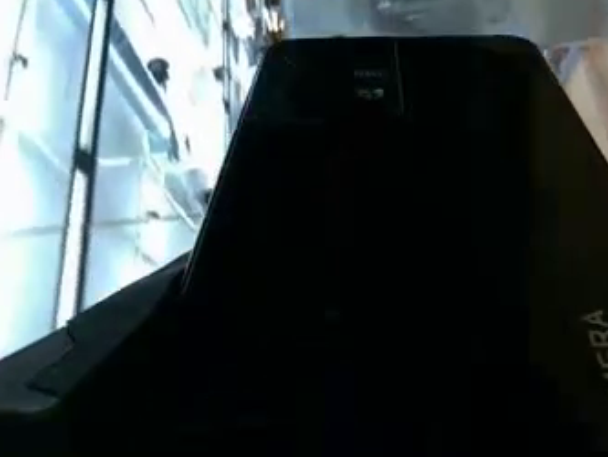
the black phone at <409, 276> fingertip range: 2.7 centimeters
